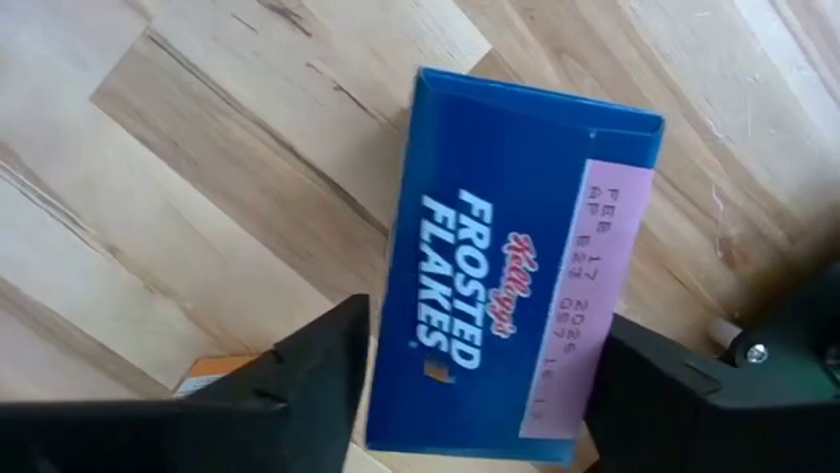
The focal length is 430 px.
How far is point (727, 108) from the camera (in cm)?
19.4
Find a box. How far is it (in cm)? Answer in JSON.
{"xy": [529, 166], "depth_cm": 7.0}
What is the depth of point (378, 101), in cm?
18.1
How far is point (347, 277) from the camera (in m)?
0.200
